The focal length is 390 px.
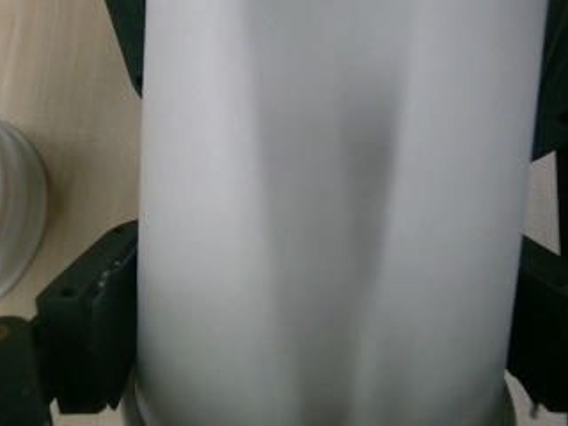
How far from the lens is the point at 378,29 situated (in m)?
0.046

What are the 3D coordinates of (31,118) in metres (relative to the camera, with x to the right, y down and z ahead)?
(-0.112, -0.042, 0.166)

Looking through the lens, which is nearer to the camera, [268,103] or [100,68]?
[268,103]

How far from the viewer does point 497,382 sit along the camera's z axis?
0.065 meters

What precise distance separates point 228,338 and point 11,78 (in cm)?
18.1

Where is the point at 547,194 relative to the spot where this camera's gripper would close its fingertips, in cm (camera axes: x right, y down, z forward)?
(9.1, -1.4, 2.9)

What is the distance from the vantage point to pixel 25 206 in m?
0.146

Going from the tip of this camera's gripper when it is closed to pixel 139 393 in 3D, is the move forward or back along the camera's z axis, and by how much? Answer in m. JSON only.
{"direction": "back", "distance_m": 0.041}

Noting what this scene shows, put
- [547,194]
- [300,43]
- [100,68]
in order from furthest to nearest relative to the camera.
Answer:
[100,68] → [547,194] → [300,43]

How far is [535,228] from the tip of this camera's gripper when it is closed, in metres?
0.090

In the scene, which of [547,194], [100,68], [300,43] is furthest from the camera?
[100,68]

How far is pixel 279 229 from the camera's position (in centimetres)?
5.1

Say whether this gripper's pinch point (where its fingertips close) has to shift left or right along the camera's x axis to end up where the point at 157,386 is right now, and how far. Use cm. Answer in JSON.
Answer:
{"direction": "left", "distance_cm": 2.7}

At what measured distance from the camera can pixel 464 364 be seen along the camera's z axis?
0.057m

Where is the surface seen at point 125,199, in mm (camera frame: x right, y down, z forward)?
(-66, -6, 156)

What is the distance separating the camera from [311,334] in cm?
5.4

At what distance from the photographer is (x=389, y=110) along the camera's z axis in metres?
0.048

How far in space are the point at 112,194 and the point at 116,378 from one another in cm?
10.1

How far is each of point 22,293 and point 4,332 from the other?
11.2 cm

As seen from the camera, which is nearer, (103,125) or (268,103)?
(268,103)

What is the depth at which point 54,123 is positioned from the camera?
0.164 metres

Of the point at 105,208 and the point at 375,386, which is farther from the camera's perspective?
the point at 105,208

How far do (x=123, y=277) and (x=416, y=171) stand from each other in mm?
58

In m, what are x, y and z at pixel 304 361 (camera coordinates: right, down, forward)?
(0.003, 0.021, 0.055)

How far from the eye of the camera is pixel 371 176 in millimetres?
49

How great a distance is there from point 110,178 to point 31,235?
0.038m

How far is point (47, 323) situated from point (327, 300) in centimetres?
4.7
